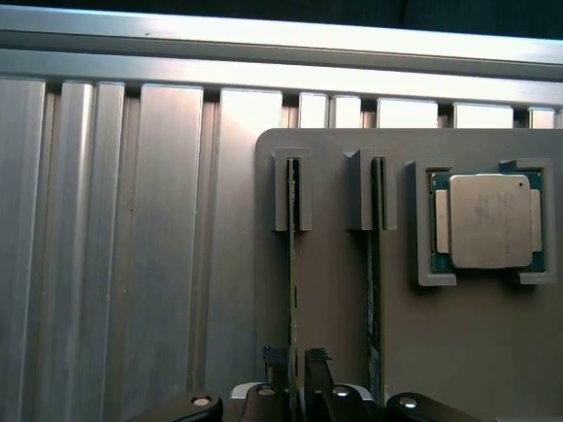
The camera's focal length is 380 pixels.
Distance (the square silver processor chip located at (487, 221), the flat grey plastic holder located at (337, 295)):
7.6 cm
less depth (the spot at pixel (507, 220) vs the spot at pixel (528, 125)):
the spot at pixel (507, 220)
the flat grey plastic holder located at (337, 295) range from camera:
18.2 cm
